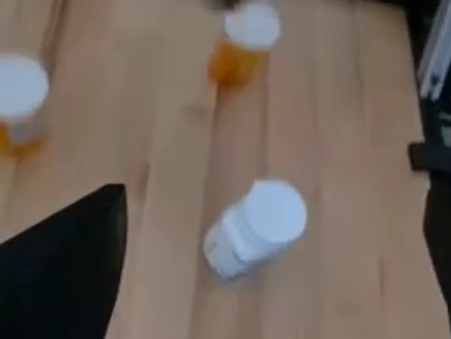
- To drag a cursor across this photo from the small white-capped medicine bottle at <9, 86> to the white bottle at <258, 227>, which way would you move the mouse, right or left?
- Right
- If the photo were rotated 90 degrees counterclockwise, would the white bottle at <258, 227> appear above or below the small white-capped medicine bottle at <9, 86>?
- Above
